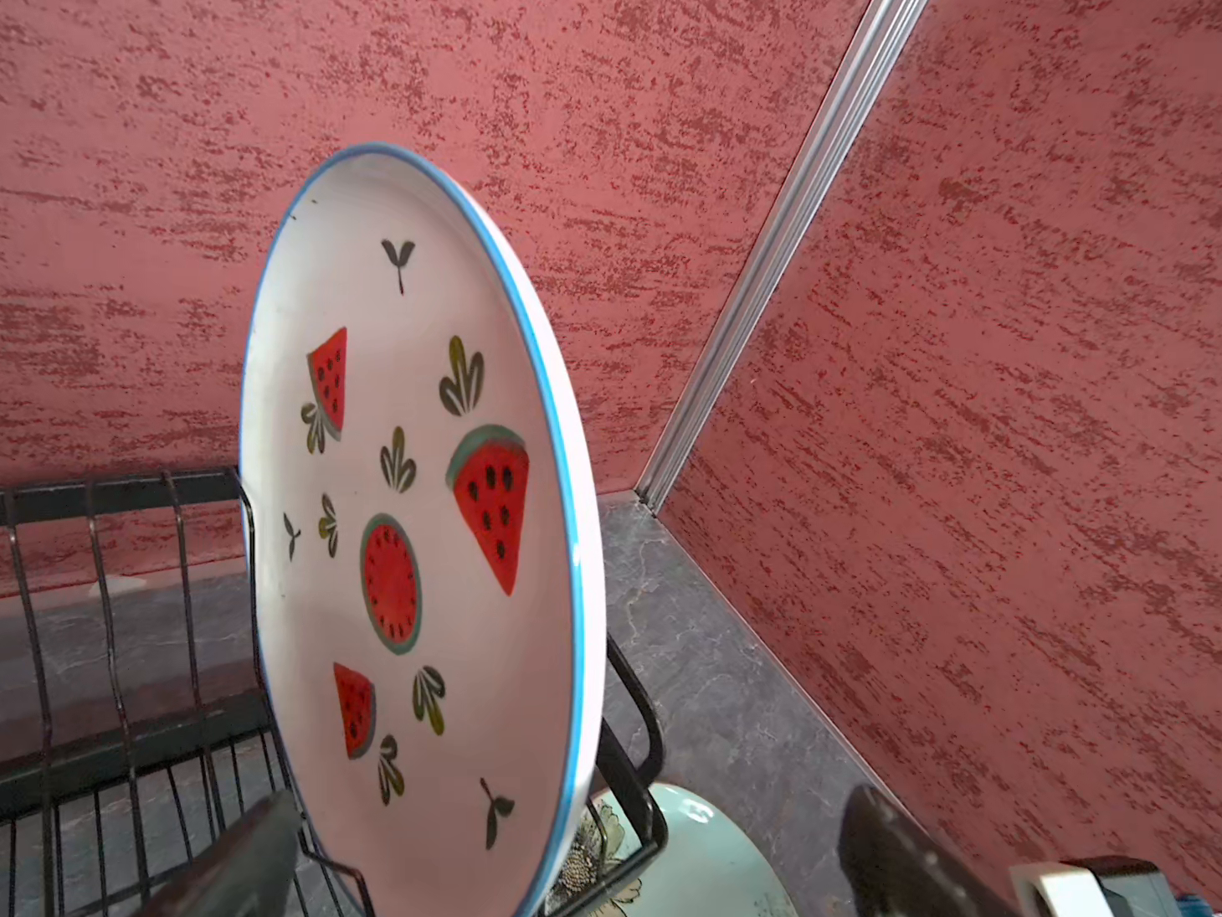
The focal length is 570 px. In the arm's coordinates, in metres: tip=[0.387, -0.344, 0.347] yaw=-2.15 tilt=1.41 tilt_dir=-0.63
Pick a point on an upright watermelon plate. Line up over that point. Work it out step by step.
Upright watermelon plate: pixel (414, 521)
Going straight down, the gripper lands at: (521, 889)
Gap right in the picture ≈ -0.038 m
Gap up in the picture ≈ 0.080 m
Picture right, in the arm's axes = (cos(yaw), sin(yaw)) = (cos(-2.15), sin(-2.15)) = (-0.547, -0.837)
Picture up, in the arm's axes = (-sin(yaw), cos(yaw)) = (0.837, -0.547)
Move = gap right · picture right + gap up · picture up = -0.038 · (-0.547, -0.837) + 0.080 · (0.837, -0.547) = (0.088, -0.012) m
Target = tip + move = (0.387, -0.344) + (0.088, -0.012) = (0.475, -0.356) m
Length of the move = √(0.088² + (-0.012)²) = 0.089 m
Lined up to begin with (within 0.02 m)? 0.089 ≥ 0.02, so no
